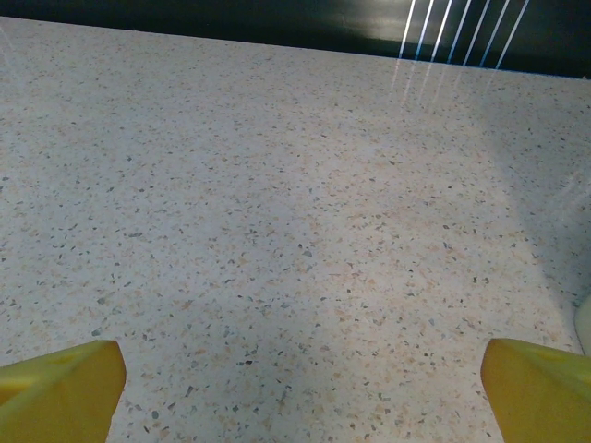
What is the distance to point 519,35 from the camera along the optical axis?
1.256 feet

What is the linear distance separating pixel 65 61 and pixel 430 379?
1.361 ft

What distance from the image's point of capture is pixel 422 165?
10.51 inches

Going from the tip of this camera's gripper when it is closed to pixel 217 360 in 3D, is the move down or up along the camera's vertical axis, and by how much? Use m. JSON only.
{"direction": "down", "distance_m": 0.027}

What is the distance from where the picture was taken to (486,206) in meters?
0.241

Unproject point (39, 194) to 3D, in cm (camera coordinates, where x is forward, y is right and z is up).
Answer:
(23.0, -16.5, 2.0)

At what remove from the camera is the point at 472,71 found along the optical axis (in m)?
0.376

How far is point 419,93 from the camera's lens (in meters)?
0.340

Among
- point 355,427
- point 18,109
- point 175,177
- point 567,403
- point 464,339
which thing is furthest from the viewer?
point 18,109

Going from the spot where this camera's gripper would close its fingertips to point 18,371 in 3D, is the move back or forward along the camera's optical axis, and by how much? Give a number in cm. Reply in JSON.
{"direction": "back", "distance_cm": 1.9}

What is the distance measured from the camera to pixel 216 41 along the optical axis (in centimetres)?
39.7

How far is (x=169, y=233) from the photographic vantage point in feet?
0.700

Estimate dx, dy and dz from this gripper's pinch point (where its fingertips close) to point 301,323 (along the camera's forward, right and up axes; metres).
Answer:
(0.086, 0.001, -0.014)

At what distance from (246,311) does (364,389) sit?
6.7 centimetres

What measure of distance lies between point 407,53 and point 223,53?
0.678ft

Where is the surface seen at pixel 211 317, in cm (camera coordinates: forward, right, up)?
(17.9, -4.2, -4.6)

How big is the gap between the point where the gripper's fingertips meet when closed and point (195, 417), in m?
0.084

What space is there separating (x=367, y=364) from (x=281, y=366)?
0.040 m

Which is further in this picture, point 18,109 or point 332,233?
point 18,109

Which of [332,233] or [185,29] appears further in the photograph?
[185,29]

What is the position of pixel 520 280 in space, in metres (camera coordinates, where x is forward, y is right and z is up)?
(0.202, 0.126, -0.031)

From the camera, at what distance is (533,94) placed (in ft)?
1.149

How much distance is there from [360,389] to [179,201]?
15.3 centimetres

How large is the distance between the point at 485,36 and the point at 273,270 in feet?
1.208

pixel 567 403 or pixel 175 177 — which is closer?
pixel 567 403

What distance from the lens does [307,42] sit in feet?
1.369

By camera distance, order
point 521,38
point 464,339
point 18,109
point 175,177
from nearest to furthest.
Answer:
point 464,339 < point 175,177 < point 18,109 < point 521,38
